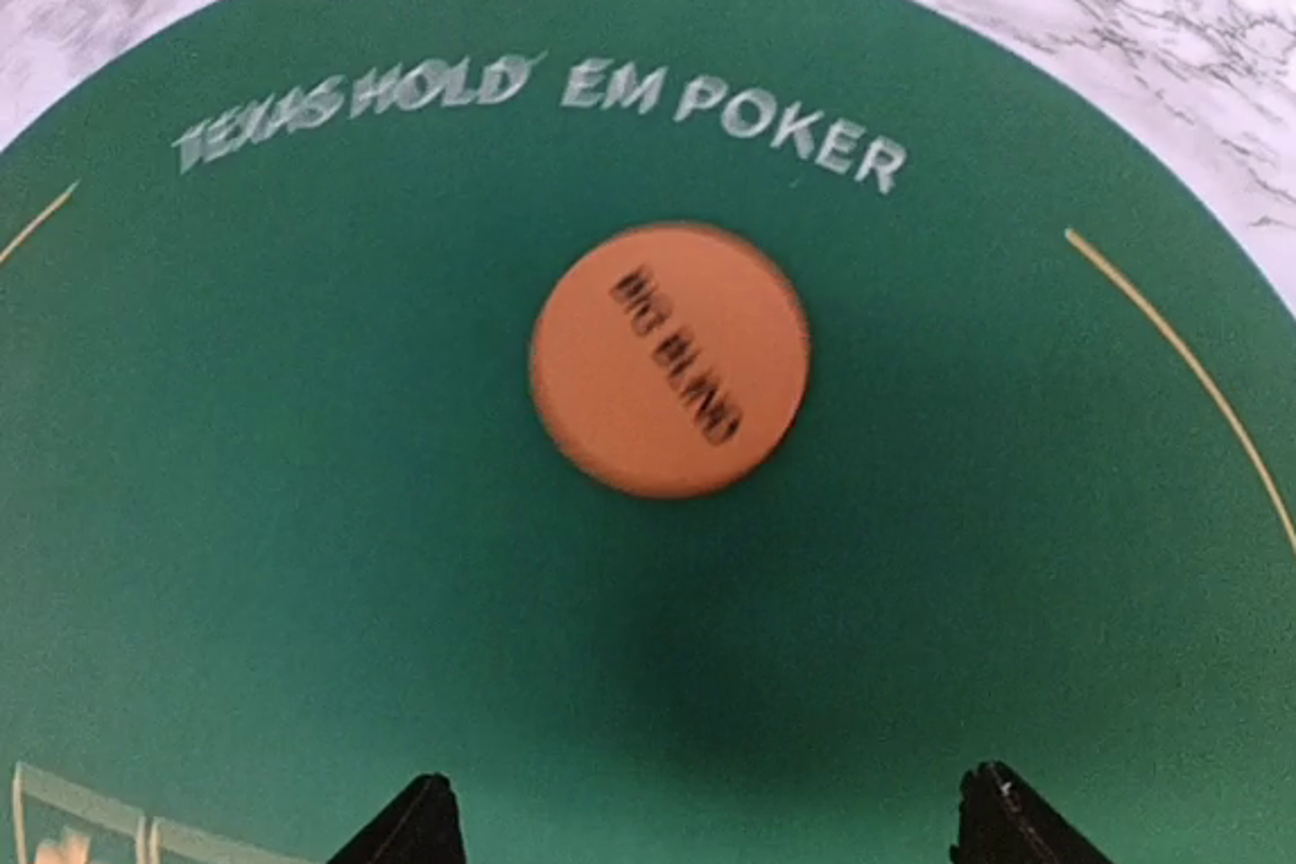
To grasp the orange button, the gripper must open about 5.0 cm.
Relative to the camera, the orange button sits at a depth of 14.0 cm.
